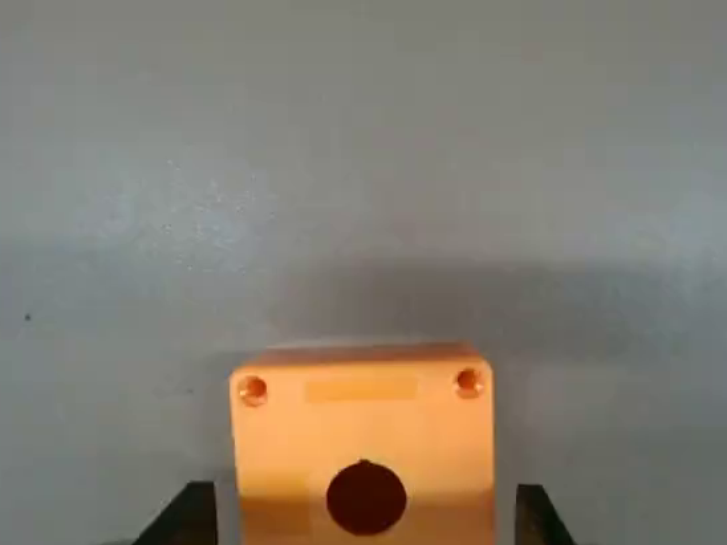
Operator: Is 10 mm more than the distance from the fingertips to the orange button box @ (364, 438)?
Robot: No.
